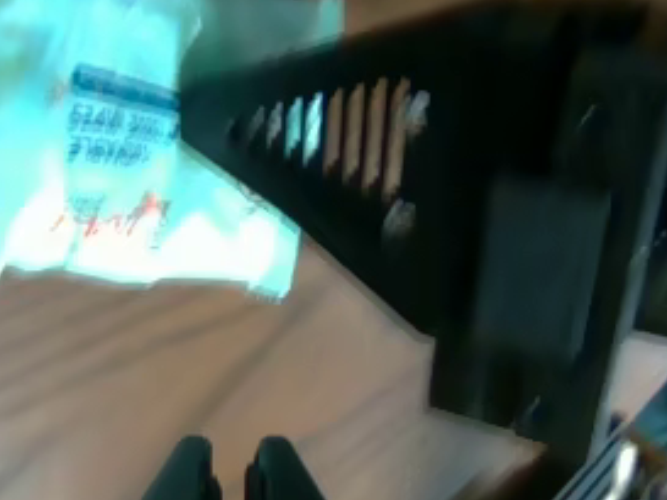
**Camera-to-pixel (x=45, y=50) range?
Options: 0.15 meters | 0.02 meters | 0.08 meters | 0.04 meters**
0.15 meters

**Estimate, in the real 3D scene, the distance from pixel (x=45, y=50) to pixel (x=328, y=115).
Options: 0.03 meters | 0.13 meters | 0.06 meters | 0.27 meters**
0.06 meters

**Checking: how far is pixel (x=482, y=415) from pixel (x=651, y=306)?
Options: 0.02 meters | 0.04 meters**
0.04 meters

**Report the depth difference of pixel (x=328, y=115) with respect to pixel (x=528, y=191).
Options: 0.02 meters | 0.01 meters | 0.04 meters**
0.04 meters

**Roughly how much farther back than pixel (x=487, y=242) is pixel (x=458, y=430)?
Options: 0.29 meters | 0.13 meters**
0.29 meters

